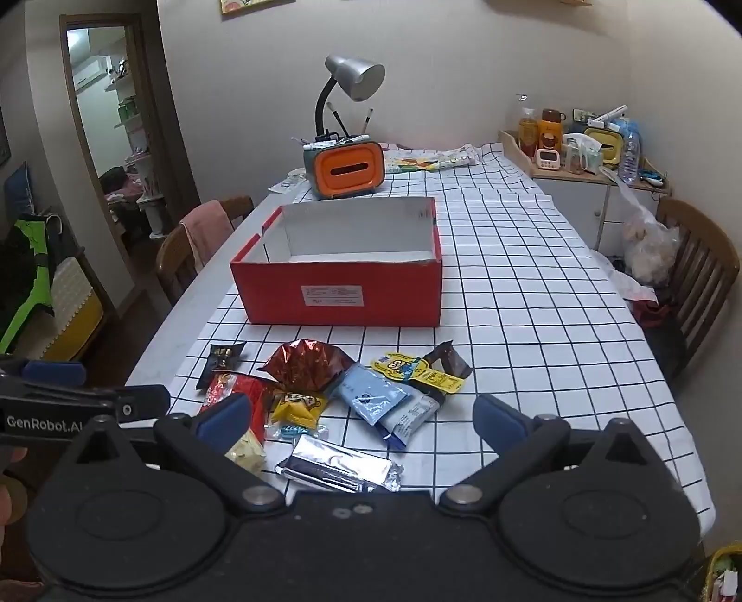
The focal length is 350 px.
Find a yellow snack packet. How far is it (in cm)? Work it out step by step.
Location: (297, 408)
Endpoints: (277, 404), (321, 413)
Size in pixels = √((321 - 277)² + (413 - 404)²) = 45 px
Actual size ≈ 4.9 cm
Distance = focal length × actual size / size in pixels = 350 × 4.9 / 45 = 38.1 cm
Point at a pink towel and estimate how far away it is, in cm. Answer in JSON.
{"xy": [207, 224], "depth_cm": 90.1}
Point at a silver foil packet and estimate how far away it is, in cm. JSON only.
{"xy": [320, 465], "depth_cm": 30.4}
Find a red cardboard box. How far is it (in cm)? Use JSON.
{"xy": [382, 264], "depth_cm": 40.4}
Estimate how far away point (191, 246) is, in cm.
87.2
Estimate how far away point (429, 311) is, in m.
0.447
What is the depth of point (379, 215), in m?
0.591
